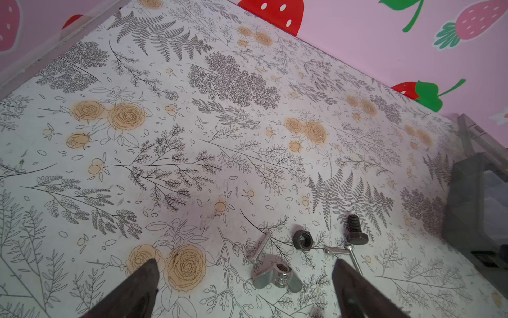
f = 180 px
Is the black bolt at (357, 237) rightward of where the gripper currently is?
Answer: yes
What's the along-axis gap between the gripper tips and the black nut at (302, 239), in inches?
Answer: That'd be 3.7 in.
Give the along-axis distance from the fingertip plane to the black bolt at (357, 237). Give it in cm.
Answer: About 9.7 cm.
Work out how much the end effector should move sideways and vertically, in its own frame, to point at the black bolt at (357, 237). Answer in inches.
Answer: It's 5.3 in to the right and 3.5 in down.
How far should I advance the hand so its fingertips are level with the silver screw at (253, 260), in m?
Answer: 0.065 m.
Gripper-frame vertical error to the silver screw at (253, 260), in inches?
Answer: Go 3.3 in down.
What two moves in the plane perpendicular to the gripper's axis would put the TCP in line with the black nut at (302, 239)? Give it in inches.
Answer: The sideways and vertical offset from the gripper's axis to the black nut at (302, 239) is 2.6 in to the right and 3.4 in down.
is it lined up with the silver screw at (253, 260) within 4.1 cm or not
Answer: no
